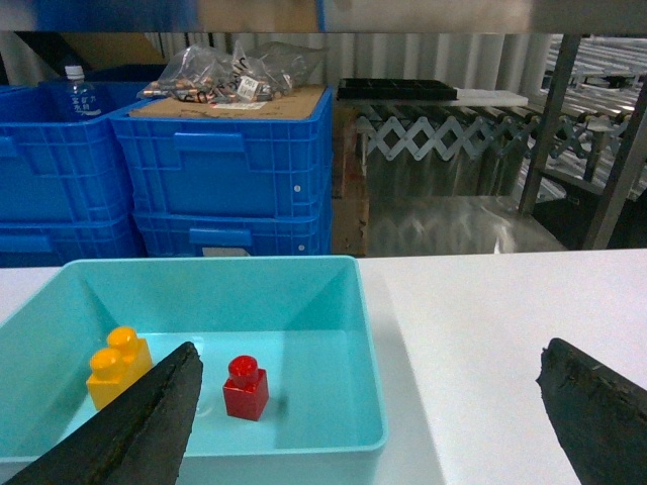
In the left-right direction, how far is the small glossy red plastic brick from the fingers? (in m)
0.085 to the left
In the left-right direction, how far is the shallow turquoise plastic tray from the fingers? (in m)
0.059 to the left
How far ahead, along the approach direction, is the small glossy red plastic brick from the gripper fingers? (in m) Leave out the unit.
0.173
